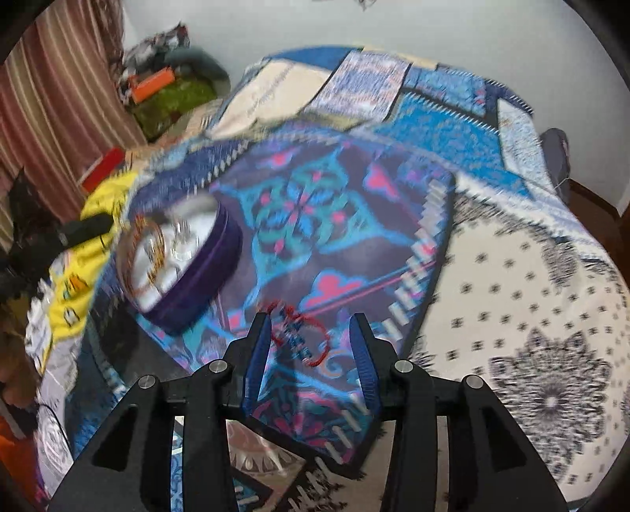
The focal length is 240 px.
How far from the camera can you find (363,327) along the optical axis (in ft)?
0.34

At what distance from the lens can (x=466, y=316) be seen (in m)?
0.12

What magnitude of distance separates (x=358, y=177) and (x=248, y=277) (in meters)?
0.11

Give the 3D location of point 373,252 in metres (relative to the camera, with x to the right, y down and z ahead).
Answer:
(0.041, -0.005, 0.147)

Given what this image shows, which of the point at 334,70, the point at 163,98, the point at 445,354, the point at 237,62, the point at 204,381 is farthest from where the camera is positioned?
the point at 237,62

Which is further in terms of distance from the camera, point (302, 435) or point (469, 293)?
point (469, 293)

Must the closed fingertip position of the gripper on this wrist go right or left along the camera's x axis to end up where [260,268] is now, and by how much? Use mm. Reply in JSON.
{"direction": "left", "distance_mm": 33}

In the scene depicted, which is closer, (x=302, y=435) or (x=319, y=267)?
(x=302, y=435)

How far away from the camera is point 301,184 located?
183mm

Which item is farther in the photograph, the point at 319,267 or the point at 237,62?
the point at 237,62

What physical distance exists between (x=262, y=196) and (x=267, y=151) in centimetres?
6.3

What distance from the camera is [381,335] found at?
133 mm

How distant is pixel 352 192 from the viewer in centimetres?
16.8

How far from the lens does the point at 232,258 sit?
0.17m

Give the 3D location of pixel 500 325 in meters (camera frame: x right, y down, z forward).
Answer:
(0.124, 0.041, 0.116)

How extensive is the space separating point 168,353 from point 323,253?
124 millimetres

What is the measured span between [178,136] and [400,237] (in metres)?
1.05

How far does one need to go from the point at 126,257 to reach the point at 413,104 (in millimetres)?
518

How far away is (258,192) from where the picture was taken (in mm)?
191

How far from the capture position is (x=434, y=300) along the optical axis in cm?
13.2

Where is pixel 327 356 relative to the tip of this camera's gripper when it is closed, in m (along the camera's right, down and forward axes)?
(0.010, 0.018, 0.002)

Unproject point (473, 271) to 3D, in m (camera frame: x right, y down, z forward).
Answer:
(0.107, 0.007, 0.130)

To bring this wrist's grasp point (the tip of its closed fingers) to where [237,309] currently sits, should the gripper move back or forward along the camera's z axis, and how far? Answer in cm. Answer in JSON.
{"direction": "forward", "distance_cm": 2.0}

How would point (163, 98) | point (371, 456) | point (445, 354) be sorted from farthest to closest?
1. point (163, 98)
2. point (445, 354)
3. point (371, 456)

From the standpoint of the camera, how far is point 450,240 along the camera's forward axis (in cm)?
13.8

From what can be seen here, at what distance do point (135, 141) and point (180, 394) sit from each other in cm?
193.7

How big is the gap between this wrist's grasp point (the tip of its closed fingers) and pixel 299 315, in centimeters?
1.7
